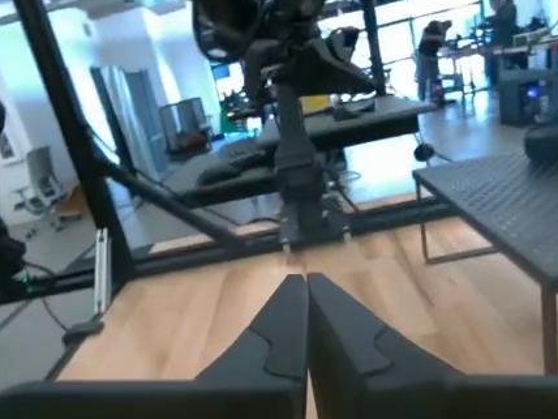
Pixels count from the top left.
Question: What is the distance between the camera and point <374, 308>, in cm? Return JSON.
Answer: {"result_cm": 52.2}

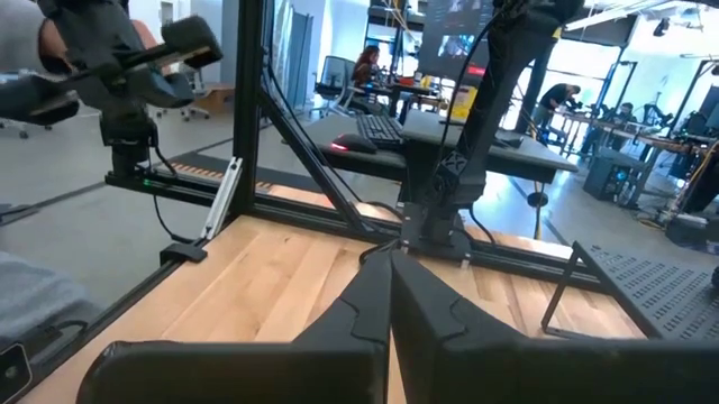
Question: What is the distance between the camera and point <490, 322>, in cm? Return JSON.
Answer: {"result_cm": 6.5}

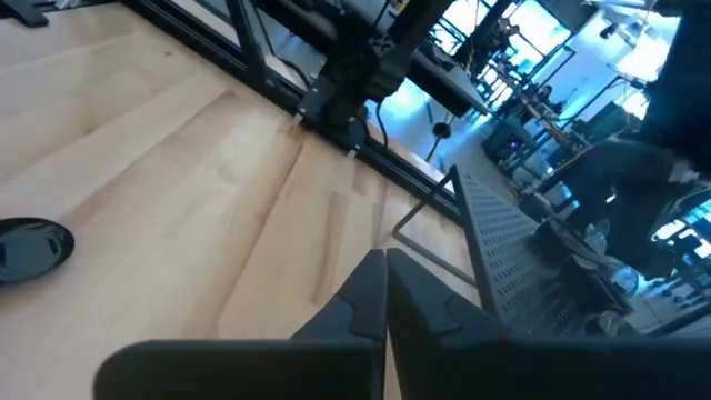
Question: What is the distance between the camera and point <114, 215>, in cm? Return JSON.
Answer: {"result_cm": 29.5}

